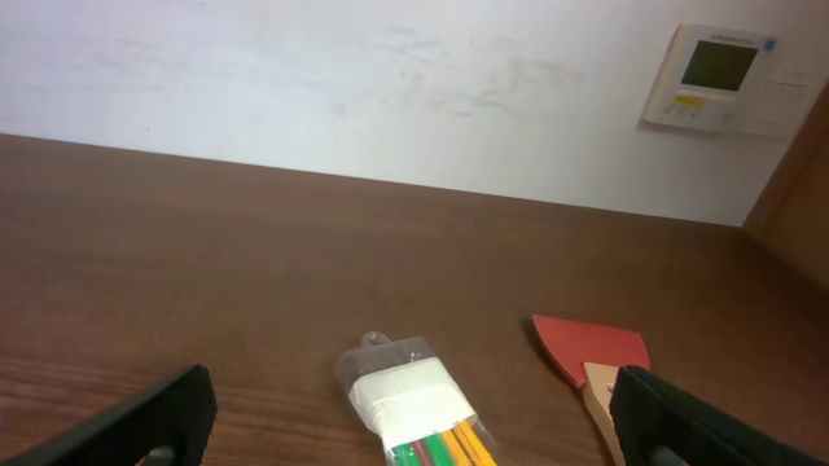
breadth of the wall thermostat: 14.4 cm
real distance the pack at (415,404) to the scraper at (592,352): 17.3 cm
